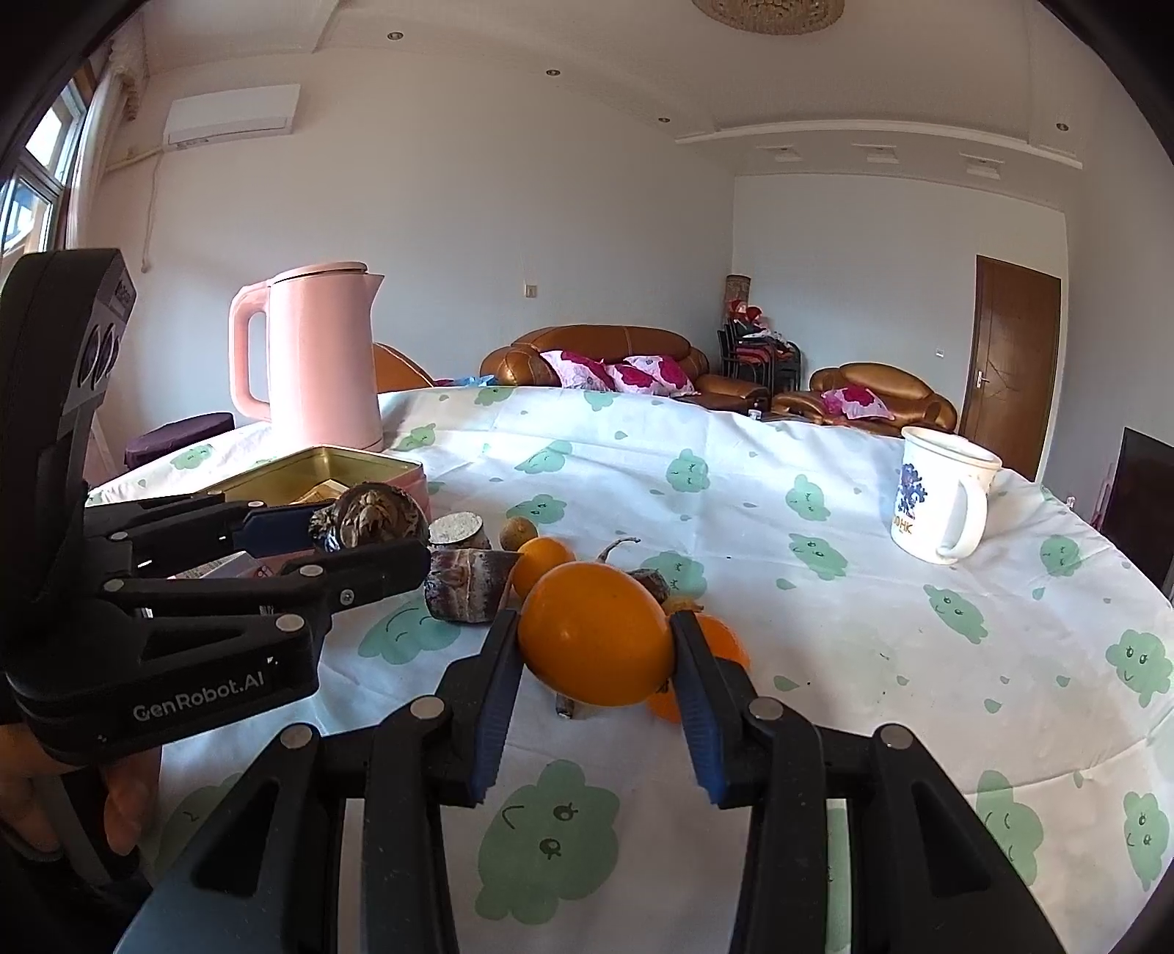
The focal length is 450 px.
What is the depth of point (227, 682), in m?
0.063
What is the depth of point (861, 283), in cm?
328.5
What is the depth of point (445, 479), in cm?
41.1
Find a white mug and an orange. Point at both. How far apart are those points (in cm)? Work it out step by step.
White mug: pixel (939, 514), depth ≈ 28.0 cm
Orange: pixel (593, 634), depth ≈ 10.0 cm
Offset in the image plane ≈ 27.6 cm
Depth offset = 28.0 - 10.0 = 18.0 cm
Straight-line distance = √(offset in the image plane² + depth offset²) = √(27.6² + 18.0²) = 33.0 cm
